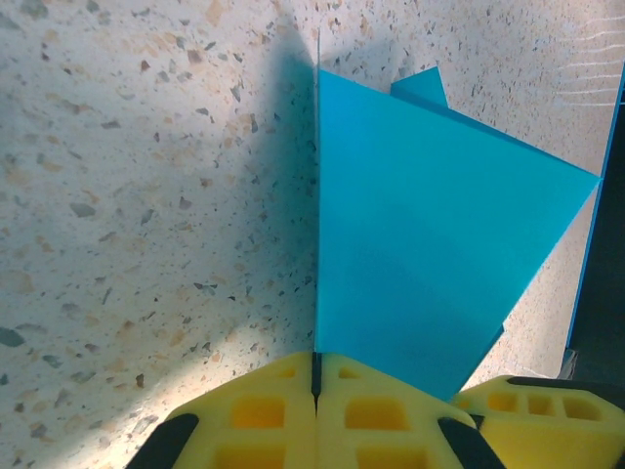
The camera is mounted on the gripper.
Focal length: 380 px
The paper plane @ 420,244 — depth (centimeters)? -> roughly 10.9 cm
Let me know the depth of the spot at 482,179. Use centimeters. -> roughly 10.8 cm
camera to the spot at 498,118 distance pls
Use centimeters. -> roughly 21.0 cm
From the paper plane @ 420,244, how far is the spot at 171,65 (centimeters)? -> roughly 7.8 cm
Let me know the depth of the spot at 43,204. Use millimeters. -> roughly 69 mm
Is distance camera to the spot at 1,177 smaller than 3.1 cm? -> no
